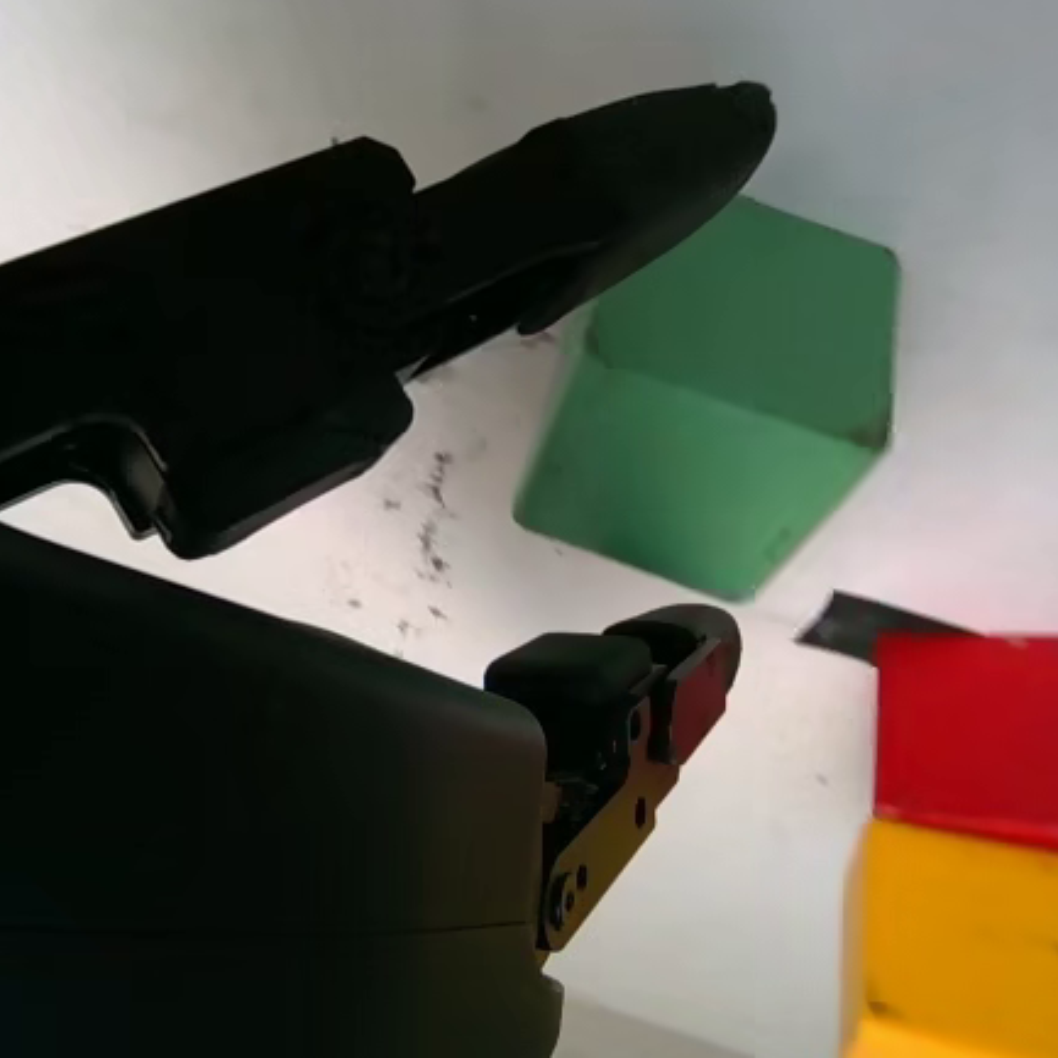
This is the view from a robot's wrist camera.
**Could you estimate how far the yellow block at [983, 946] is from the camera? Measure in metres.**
About 0.197 metres.

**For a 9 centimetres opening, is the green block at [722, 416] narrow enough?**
yes

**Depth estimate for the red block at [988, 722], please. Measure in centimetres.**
It's roughly 22.3 centimetres from the lens.

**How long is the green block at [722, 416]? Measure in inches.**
2.6 inches or so.

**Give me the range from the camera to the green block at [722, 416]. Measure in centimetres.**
13.9 centimetres.

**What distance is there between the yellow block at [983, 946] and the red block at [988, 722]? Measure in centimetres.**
Approximately 5.0 centimetres.

